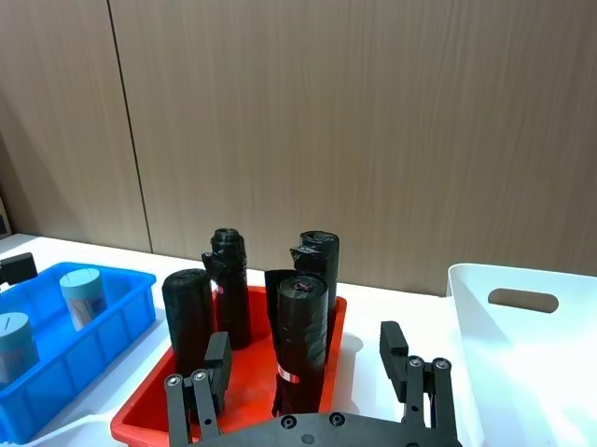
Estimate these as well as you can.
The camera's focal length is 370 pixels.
> What's the distance to pixel <375, 202> from the camera position (cm)?
In this image, the depth of pixel <375, 202> is roughly 58.3 cm.
> For this image, is the camera closer to pixel <114, 315> or not, when compared with pixel <348, 426>? Write 1 for yes and 0 for no.
0
> If you measured from the camera, would pixel <299, 304> or pixel <480, 234> be closer?
Comparing pixel <299, 304> with pixel <480, 234>, the nearer to the camera is pixel <299, 304>.
> How far does pixel <114, 315> sit from pixel <360, 178> (cm)?
A string stretched from pixel <360, 178> to pixel <114, 315> would measure 39.7 cm.
> Judging from the image, how far is pixel <375, 202> from pixel <299, 304> (cm)?
The Euclidean distance from pixel <375, 202> to pixel <299, 304> measures 31.7 cm.
> I'd like the distance from the camera to pixel <360, 178>. Answer in cm.
The distance between the camera and pixel <360, 178> comes out to 57.6 cm.
